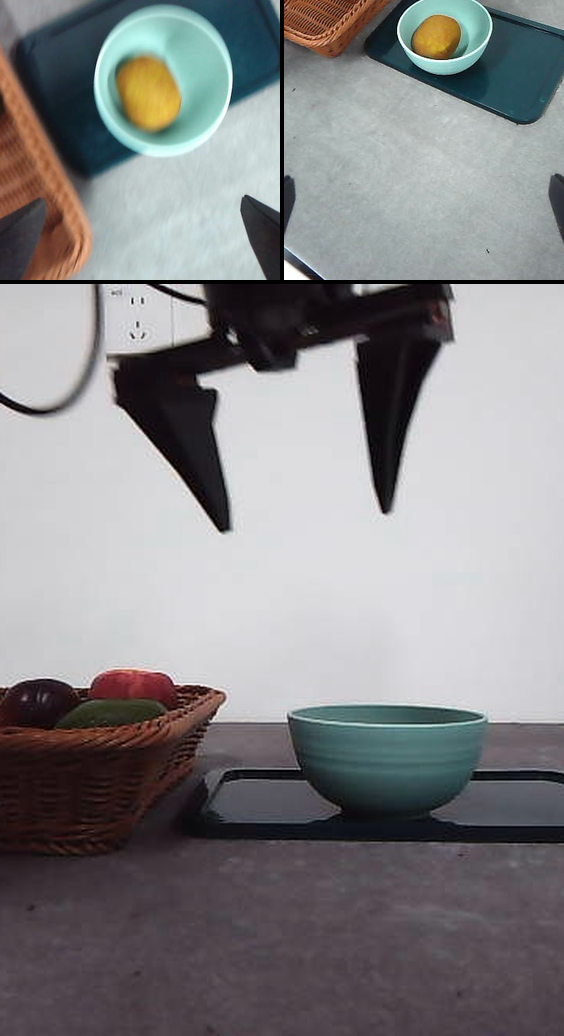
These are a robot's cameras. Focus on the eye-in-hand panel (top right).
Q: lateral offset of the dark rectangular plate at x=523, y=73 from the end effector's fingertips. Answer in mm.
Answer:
132 mm right
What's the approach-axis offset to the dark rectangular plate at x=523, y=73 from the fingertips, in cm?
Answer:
33.1 cm
